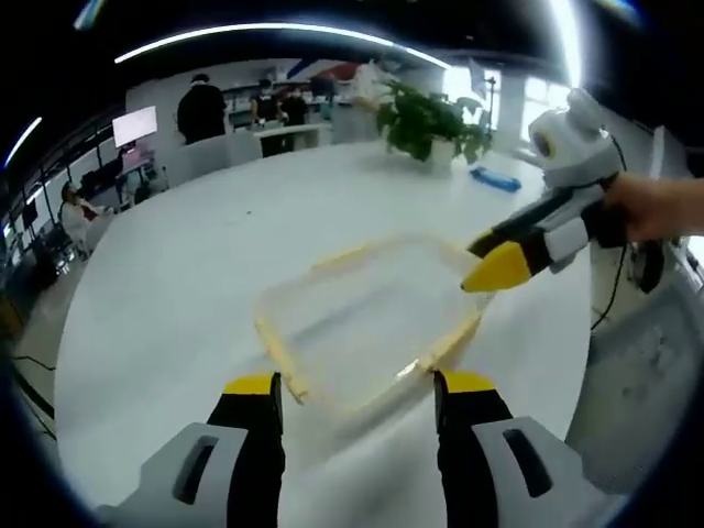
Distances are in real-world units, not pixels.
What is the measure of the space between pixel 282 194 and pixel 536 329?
1.976 feet

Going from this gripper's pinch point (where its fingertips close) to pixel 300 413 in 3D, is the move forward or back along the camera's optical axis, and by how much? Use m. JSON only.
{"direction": "forward", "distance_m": 0.039}

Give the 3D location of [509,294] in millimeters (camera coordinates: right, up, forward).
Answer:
(206, -38, 269)

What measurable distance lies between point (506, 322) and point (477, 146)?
0.652m

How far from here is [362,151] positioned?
992mm

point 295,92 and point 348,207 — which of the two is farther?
point 295,92

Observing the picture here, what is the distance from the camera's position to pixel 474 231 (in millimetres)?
404

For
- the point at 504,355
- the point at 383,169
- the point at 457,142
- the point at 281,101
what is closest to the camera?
the point at 504,355

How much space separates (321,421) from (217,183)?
2.831 feet

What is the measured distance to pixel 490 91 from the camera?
1.526 meters

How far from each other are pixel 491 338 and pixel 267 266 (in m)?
0.307

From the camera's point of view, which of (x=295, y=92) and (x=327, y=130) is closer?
(x=327, y=130)

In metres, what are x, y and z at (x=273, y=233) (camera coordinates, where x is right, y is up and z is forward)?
(-0.155, 0.059, 0.401)

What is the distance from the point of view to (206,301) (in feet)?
0.862

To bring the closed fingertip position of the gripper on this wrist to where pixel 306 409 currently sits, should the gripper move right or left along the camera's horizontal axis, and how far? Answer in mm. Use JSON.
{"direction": "left", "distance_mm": 41}

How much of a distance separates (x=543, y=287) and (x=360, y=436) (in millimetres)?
323

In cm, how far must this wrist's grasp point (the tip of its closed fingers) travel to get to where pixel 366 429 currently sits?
8.5

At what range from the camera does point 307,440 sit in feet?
0.473

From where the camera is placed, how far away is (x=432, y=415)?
0.160 metres

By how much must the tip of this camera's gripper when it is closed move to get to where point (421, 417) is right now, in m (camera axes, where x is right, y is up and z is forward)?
(0.055, -0.075, 0.035)

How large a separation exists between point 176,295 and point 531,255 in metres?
0.415

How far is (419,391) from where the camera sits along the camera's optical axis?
0.582 feet

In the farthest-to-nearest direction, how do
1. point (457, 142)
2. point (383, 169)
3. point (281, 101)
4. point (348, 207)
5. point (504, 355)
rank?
point (281, 101)
point (383, 169)
point (457, 142)
point (348, 207)
point (504, 355)

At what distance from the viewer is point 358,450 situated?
13.9cm

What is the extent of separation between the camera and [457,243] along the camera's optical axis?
37.0cm

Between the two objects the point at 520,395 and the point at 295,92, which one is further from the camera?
the point at 295,92

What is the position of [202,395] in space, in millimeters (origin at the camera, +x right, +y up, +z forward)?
(-150, -124, 162)
